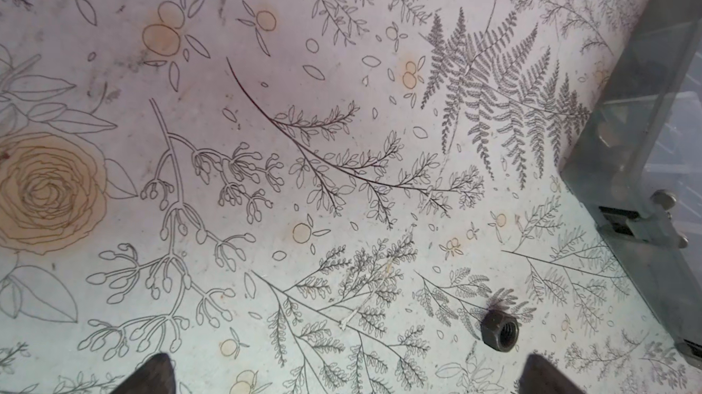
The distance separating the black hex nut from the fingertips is 0.16 metres.
